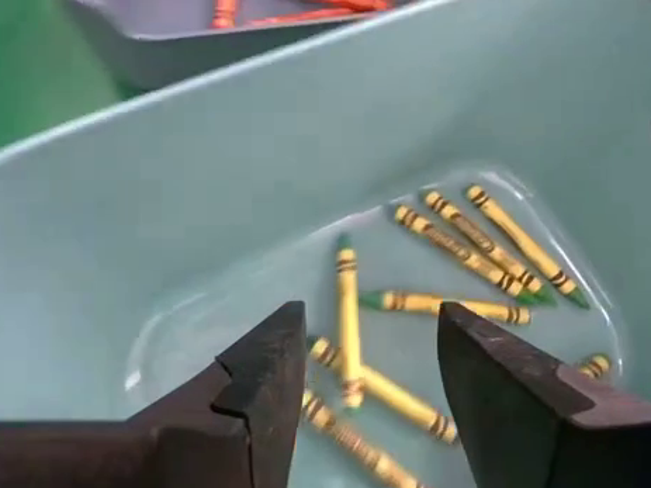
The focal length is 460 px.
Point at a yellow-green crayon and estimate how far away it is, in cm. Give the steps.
Location: (408, 218)
Edge pixels: (395, 209), (535, 302)
Apparent size = √((535 - 395)² + (302 - 209)²) = 168 px
Actual size ≈ 8.9 cm
Distance from the camera = focal length · actual size / apparent size = 460 · 8.9 / 168 = 24.4 cm
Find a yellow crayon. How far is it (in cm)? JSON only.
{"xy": [377, 461], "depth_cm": 20.4}
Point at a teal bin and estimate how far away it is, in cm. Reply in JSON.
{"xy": [118, 241], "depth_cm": 16.2}
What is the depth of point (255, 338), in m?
0.084
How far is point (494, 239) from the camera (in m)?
0.255
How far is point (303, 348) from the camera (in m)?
0.096
